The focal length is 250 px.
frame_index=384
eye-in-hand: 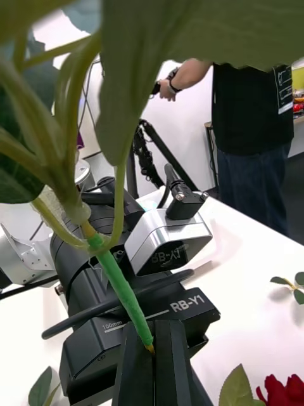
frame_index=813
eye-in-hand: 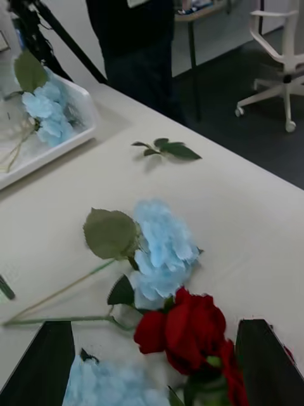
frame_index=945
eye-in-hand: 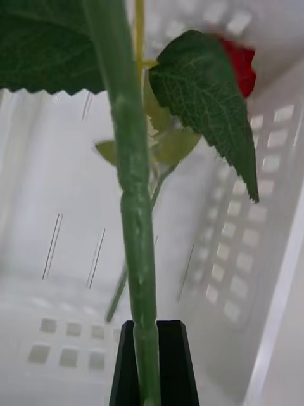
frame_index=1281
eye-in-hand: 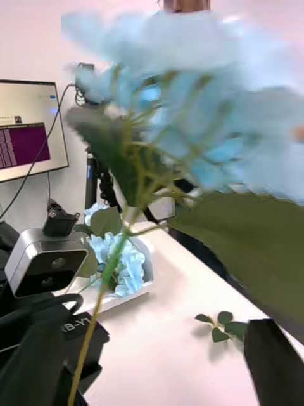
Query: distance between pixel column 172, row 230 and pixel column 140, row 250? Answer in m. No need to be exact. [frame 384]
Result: ~0.02 metres
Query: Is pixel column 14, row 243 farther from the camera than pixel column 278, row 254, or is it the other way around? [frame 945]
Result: Pixel column 14, row 243
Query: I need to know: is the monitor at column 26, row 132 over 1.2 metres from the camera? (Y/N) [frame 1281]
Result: Y
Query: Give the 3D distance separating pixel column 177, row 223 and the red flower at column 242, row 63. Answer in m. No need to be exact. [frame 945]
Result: ~0.17 metres
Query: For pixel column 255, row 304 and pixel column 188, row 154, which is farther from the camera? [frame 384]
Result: Pixel column 188, row 154
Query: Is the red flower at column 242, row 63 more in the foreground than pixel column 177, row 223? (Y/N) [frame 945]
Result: Y
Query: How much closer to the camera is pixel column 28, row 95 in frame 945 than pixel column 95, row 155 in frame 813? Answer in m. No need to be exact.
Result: 0.39 metres
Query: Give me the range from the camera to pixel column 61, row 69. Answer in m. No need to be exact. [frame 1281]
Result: ~1.71 metres
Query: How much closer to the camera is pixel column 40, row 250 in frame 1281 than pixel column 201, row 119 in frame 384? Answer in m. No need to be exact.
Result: 2.09 metres
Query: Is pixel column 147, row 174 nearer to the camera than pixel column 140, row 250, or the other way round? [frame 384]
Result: Pixel column 140, row 250
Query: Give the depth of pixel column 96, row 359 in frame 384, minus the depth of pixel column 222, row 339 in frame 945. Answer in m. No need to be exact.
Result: -0.10 metres
